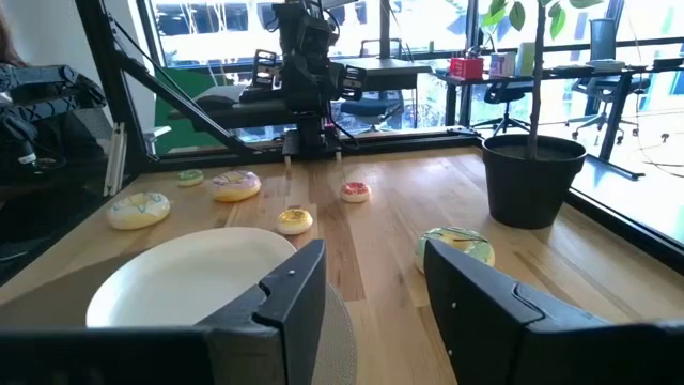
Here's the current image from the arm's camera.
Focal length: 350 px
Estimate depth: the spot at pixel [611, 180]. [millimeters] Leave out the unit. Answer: 2567
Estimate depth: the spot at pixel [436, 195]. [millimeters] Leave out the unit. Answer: 547
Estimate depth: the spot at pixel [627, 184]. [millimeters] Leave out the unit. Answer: 2486
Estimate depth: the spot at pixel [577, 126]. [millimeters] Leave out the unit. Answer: 3495
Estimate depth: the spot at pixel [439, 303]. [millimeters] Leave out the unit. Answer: 92
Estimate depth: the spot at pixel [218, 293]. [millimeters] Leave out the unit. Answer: 350
